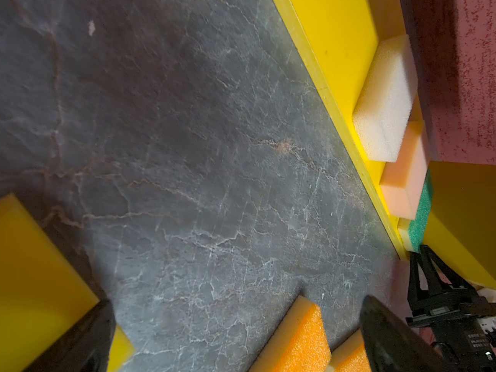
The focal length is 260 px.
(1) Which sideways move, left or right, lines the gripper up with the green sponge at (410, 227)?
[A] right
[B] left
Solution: A
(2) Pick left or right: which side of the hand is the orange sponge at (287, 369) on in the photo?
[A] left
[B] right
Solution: B
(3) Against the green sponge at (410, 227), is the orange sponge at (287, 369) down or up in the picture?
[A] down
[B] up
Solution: A
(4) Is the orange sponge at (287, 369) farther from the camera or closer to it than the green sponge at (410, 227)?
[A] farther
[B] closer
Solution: B
